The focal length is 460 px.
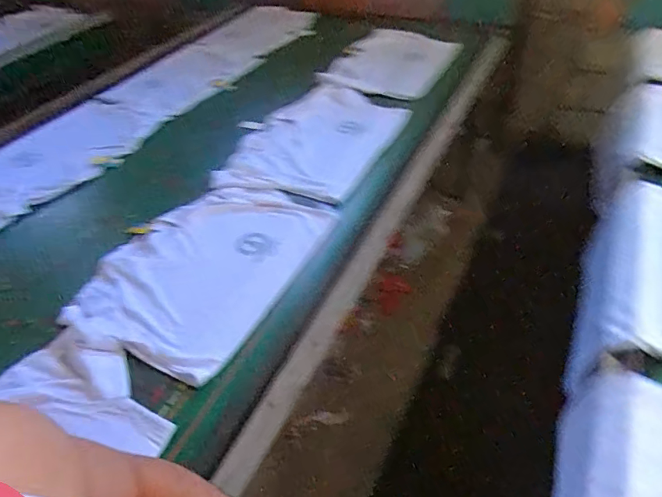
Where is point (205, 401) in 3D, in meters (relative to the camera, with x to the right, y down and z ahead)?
(-0.212, 0.259, 0.778)

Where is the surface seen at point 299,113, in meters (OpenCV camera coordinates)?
(-0.095, -0.410, 1.399)

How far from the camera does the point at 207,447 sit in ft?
2.427

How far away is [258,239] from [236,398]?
39.1cm

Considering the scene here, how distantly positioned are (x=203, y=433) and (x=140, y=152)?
84.3 cm

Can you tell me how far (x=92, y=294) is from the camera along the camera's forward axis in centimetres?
93.4

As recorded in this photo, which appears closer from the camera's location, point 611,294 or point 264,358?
point 264,358

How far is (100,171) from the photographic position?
4.083ft

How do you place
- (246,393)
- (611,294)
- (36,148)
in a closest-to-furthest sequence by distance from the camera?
(246,393)
(611,294)
(36,148)

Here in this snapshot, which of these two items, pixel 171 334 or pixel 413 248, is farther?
pixel 413 248

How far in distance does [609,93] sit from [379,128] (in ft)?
2.818

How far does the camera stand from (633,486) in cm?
63.1

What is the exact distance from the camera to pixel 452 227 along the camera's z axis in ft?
3.482

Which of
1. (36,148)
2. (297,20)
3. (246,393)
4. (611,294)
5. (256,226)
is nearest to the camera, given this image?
(246,393)

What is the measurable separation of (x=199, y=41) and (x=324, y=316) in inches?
51.75

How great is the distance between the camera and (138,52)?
155.8 centimetres

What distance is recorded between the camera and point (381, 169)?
4.093 feet

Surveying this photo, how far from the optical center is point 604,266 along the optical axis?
103.1 cm

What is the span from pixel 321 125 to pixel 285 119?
0.110 meters

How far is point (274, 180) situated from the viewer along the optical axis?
1207 mm

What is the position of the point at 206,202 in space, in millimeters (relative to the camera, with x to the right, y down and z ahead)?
(-301, -112, 1115)

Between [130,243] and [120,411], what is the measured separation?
1.325ft

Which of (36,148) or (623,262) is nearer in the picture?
(623,262)
